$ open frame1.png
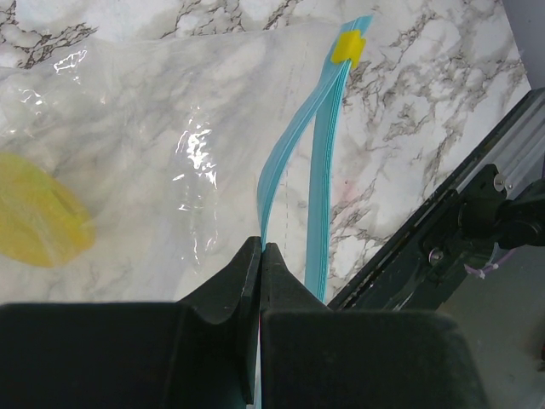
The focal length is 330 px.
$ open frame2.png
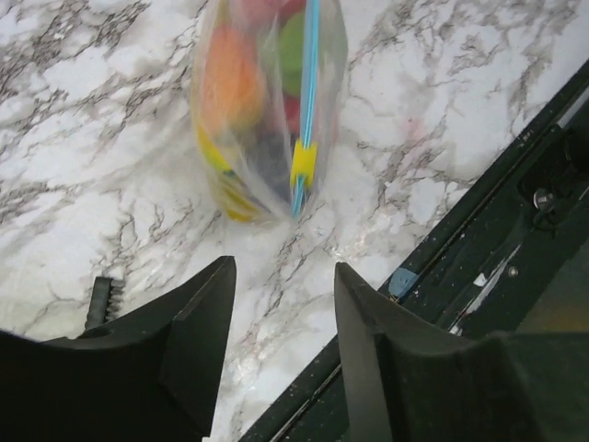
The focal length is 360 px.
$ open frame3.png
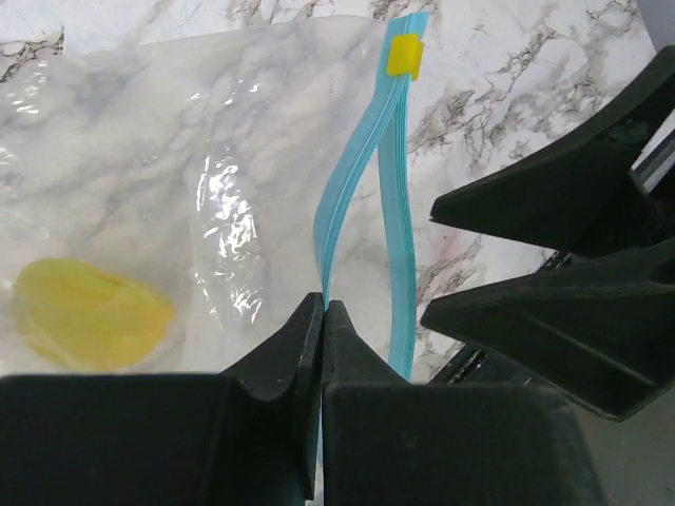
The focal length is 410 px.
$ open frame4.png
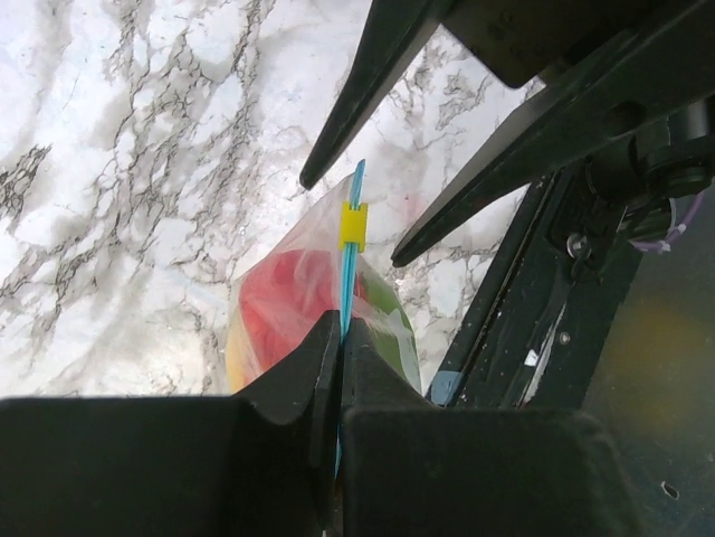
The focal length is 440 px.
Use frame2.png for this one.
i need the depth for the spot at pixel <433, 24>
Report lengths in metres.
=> About 0.432 m.
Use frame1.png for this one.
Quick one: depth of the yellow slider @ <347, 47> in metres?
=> About 0.133 m.
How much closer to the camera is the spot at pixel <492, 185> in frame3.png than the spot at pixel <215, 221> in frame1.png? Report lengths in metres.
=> 0.143 m.
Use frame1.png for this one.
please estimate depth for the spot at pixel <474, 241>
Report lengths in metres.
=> About 0.503 m.
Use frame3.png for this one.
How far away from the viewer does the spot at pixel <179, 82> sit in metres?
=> About 0.321 m.
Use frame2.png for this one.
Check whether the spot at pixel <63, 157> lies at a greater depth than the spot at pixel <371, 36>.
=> No.
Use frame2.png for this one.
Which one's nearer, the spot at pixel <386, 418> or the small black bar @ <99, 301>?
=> The spot at pixel <386, 418>.
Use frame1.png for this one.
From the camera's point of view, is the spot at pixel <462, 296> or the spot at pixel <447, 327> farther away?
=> The spot at pixel <462, 296>.
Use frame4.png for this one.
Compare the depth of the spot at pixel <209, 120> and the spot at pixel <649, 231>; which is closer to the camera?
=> The spot at pixel <209, 120>.
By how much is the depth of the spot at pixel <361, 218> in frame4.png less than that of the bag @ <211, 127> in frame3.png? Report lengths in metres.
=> 0.197 m.
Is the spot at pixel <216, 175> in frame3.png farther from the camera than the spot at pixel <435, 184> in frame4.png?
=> No.
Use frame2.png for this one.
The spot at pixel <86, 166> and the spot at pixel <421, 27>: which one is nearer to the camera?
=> The spot at pixel <86, 166>.
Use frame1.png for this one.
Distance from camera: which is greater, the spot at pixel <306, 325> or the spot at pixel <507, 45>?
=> The spot at pixel <507, 45>.
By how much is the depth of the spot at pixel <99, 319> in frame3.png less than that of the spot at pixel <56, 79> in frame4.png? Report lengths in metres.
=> 0.059 m.
